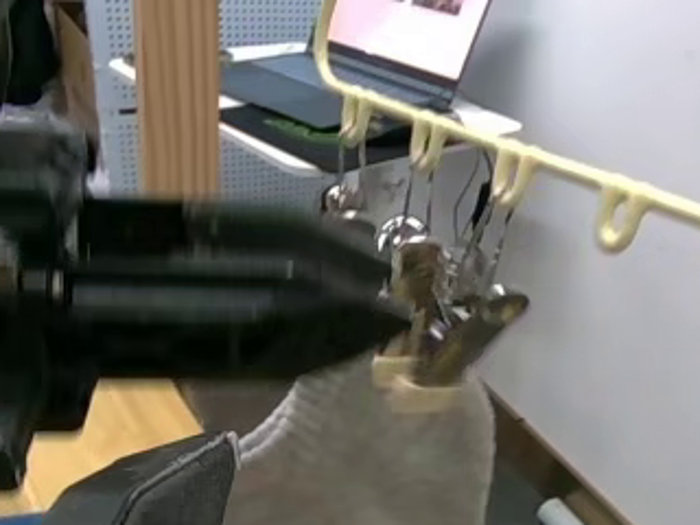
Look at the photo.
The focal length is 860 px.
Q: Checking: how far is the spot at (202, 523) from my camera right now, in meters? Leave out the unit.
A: 0.093
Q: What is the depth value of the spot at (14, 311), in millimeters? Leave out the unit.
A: 163
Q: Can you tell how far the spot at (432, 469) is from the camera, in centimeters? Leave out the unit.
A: 26.8
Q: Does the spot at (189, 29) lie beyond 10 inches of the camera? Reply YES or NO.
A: YES
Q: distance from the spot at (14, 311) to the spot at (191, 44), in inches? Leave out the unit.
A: 15.4
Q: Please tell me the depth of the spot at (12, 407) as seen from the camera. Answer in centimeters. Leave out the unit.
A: 15.1
